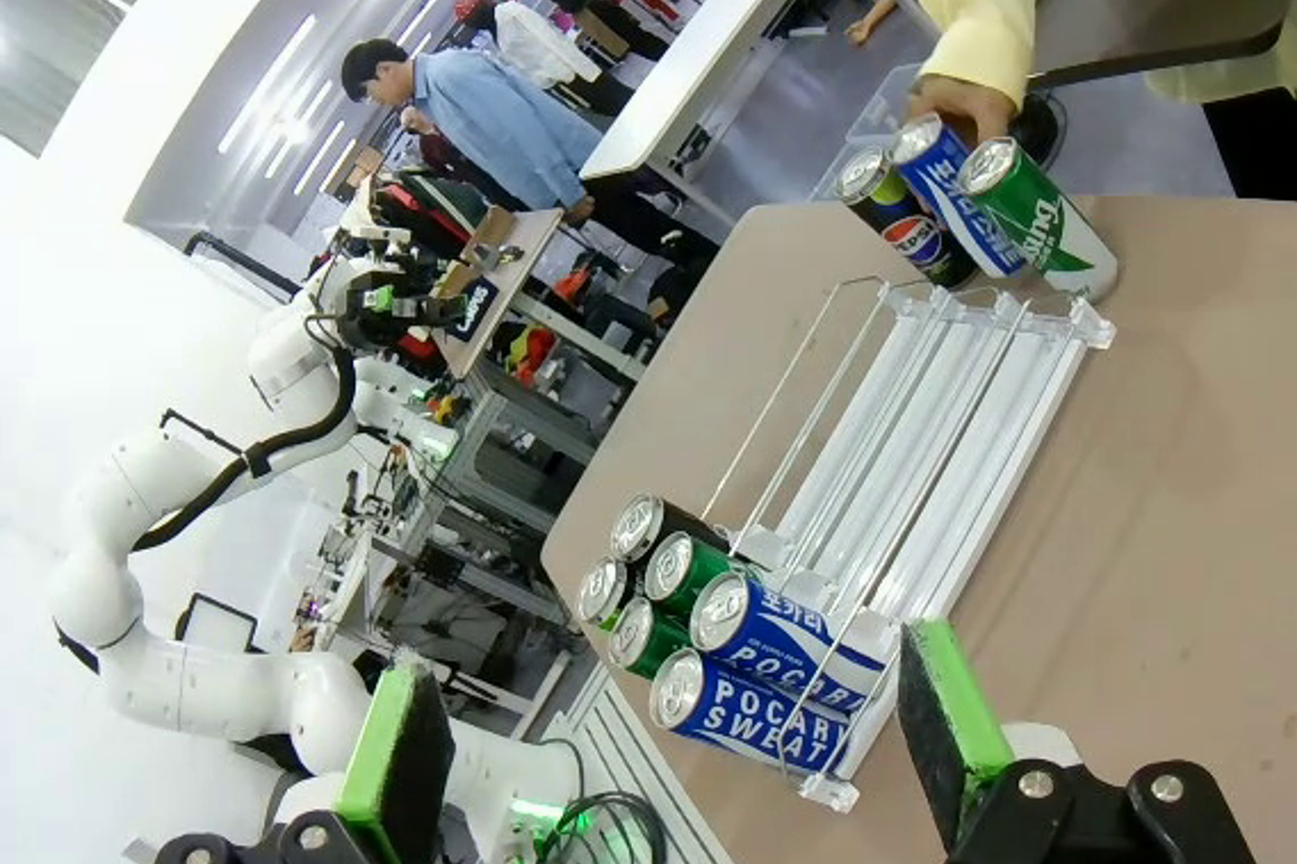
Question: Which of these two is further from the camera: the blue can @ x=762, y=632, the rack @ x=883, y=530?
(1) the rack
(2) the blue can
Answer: 1

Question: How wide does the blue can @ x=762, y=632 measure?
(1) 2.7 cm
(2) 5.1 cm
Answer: 2

